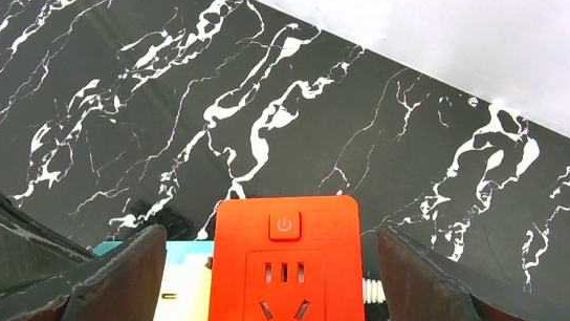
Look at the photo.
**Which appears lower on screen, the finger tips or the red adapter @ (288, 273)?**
The red adapter @ (288, 273)

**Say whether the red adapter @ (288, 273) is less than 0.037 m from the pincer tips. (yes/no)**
Yes

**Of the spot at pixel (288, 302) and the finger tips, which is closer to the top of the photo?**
The finger tips

